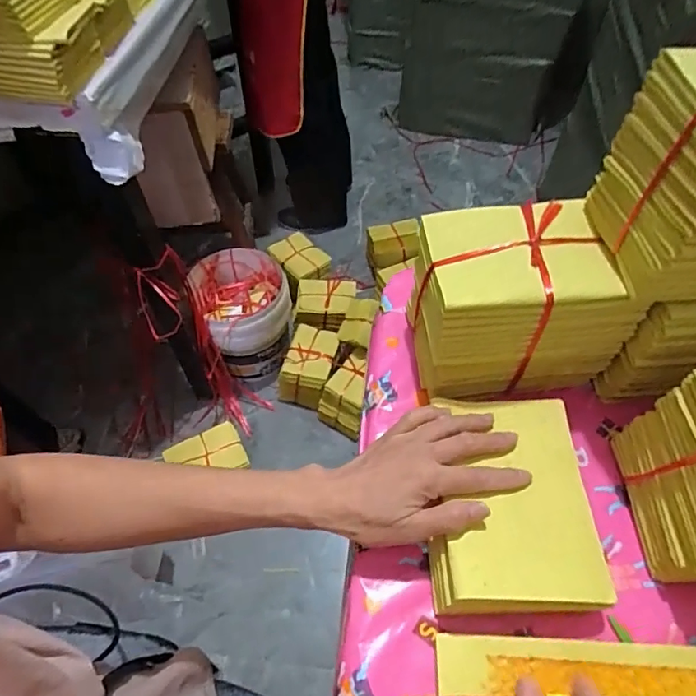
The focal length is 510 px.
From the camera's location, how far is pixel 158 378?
4.710 ft

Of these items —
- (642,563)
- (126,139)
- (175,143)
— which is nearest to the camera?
(642,563)

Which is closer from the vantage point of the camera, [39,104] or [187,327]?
[39,104]

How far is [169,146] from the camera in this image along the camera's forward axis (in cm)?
109.3

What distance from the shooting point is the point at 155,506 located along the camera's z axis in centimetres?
36.2

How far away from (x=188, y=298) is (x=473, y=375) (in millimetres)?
860

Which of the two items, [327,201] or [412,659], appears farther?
[327,201]

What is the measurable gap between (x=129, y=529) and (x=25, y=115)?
2.099 feet

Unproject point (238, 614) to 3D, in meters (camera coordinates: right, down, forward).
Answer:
(-0.227, 0.553, 1.065)

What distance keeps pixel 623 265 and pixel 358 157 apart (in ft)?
5.613

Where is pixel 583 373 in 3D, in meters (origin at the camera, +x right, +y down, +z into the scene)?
(0.213, 0.023, 0.466)

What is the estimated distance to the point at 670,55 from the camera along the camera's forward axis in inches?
13.42

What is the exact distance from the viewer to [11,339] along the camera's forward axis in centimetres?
126.9

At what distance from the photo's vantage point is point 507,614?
15.36 inches

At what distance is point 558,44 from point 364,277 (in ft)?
3.227

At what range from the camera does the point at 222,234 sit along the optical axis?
1549 mm

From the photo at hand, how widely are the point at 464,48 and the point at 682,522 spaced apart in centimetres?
165.6

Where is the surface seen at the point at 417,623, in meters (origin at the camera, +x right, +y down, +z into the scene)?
(0.052, 0.207, 0.387)

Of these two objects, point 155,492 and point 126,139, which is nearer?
point 155,492

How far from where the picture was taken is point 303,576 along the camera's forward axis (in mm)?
1085

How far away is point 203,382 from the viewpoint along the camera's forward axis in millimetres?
1303

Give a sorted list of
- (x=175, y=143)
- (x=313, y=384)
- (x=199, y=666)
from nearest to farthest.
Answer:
(x=199, y=666)
(x=175, y=143)
(x=313, y=384)

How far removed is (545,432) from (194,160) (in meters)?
0.994
